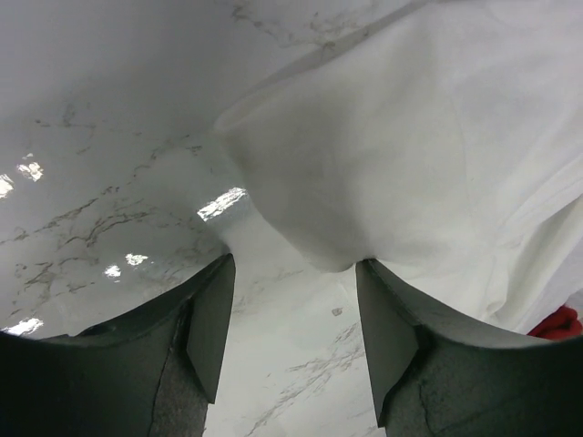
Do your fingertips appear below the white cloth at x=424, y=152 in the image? yes
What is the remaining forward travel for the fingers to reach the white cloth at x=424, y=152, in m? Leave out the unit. 0.046
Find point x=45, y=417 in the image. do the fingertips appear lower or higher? higher
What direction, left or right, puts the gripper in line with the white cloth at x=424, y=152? right
